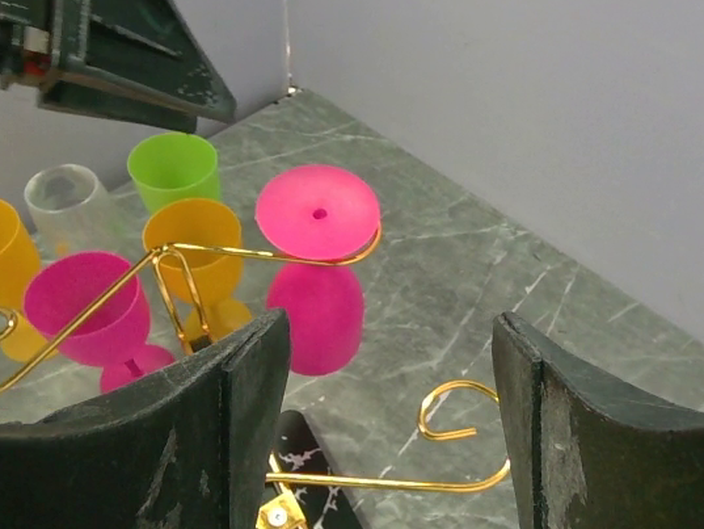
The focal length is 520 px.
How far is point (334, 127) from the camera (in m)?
0.824
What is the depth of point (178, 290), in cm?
46.7
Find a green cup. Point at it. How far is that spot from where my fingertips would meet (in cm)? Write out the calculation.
Where the fingertips would meet: pixel (400, 316), depth ≈ 14.9 cm
Green cup: pixel (172, 168), depth ≈ 54.5 cm
Forward = object depth − fingertip depth = 54.5 − 14.9 = 39.6 cm
Right of the fingertips ≈ -25.1 cm
Down from the fingertips ≈ -11.1 cm
Distance = √(forward² + right² + down²) = √(39.6² + (-25.1)² + (-11.1)²) = 48.2 cm
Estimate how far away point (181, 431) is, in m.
0.082
